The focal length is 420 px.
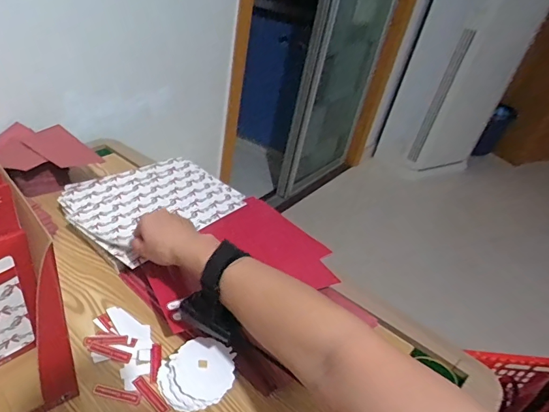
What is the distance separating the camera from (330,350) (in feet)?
1.11

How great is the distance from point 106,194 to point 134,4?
1.592 ft

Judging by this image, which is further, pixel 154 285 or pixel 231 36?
pixel 231 36

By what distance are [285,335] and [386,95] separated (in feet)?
6.83

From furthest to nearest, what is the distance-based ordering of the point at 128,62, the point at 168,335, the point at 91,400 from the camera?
the point at 128,62, the point at 168,335, the point at 91,400

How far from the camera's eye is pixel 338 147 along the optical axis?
99.59 inches

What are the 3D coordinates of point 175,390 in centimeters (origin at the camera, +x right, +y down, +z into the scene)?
(-11.3, 21.4, 45.2)

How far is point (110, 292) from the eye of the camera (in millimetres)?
577

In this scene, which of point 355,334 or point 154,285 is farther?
point 154,285

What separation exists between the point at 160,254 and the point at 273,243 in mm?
236

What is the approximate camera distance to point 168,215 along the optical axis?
51.4 cm

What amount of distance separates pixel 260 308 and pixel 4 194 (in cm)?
26.7

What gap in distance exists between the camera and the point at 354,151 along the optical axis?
2.55m

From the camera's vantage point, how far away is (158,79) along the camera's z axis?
3.534 feet

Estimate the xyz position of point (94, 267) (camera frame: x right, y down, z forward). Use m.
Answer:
(-0.279, 0.095, 0.611)

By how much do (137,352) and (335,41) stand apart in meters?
1.84

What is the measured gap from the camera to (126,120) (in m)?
1.04

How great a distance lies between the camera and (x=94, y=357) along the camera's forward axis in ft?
1.58

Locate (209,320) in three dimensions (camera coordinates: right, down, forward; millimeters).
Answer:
(-72, 128, 450)

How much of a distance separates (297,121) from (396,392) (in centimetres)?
176.6

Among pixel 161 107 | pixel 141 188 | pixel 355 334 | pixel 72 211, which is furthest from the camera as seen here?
pixel 161 107

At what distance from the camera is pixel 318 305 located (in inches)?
14.40

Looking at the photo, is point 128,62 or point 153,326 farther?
point 128,62
